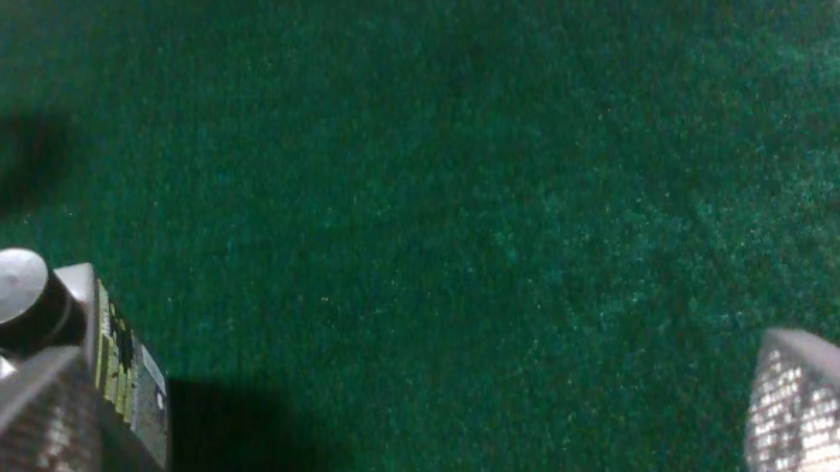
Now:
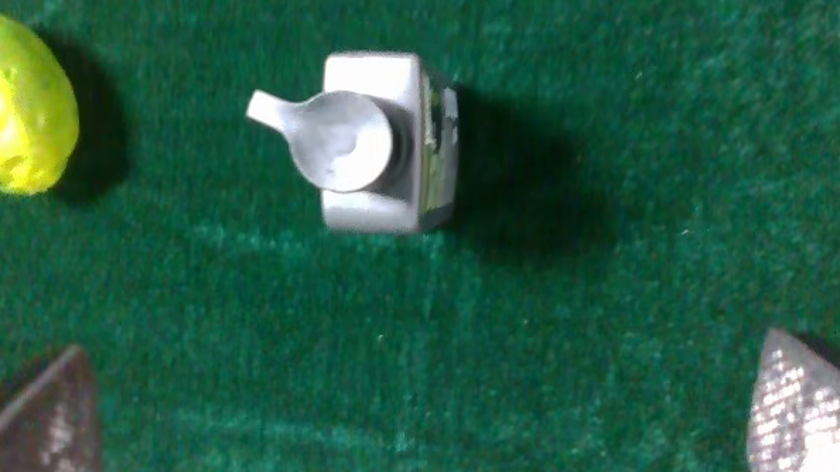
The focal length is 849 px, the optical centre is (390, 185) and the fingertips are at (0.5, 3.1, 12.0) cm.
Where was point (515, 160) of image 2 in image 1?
[227, 430]
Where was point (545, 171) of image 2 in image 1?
[255, 431]
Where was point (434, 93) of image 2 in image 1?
[119, 317]
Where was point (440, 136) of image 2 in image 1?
[129, 360]
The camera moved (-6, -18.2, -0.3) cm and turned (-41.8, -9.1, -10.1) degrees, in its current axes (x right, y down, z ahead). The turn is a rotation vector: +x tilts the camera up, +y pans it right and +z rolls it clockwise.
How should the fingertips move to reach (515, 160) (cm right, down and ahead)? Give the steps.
Match in image 1: (227, 430)
Lens distortion: small
Corrected for the turn = (227, 430) rotated by (41.8, 9.1, 10.1) degrees = (379, -243)
Shift in y = -243 − 160 = -403 px
Pixels from centre = -243 − 185 = -428 px
Depth = (focal length × move down − pixels from centre × move ahead) / shift = (849 × (-18.2) − (-428) × (-0.3)) / (-403) = (-15451.8 − 128.4) / (-403) = -15580.2 / (-403) = 38.7 cm
Right of the camera = (x − centre x) × depth / focal length = (515 − 390) × 38.7 / 849 = 5.7 cm
Down from the camera = (y − centre y) × depth / focal length = (160 − 185) × 38.7 / 849 = -1.1 cm
From the fingertips = (right, down, depth) − fingertips = (5.7, -1.1, 38.7) − (0.5, 3.1, 12.0) = (5.2, -4.2, 26.7) cm
Between the fingers? no
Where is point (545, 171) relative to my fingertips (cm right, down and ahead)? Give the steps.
Match in image 1: (255, 431)
Lens distortion: small
Corrected for the turn = (255, 431) rotated by (41.8, 9.1, 10.1) degrees = (408, -237)
Shift in y = -237 − 171 = -408 px
Pixels from centre = -237 − 185 = -422 px
Depth = (focal length × move down − pixels from centre × move ahead) / shift = (849 × (-18.2) − (-422) × (-0.3)) / (-408) = (-15451.8 − 126.6) / (-408) = -15578.4 / (-408) = 38.2 cm
Right of the camera = (x − centre x) × depth / focal length = (545 − 390) × 38.2 / 849 = 7.0 cm
Down from the camera = (y − centre y) × depth / focal length = (171 − 185) × 38.2 / 849 = -0.6 cm
From the fingertips = (right, down, depth) − fingertips = (7.0, -0.6, 38.2) − (0.5, 3.1, 12.0) = (6.5, -3.7, 26.2) cm
Between the fingers? no
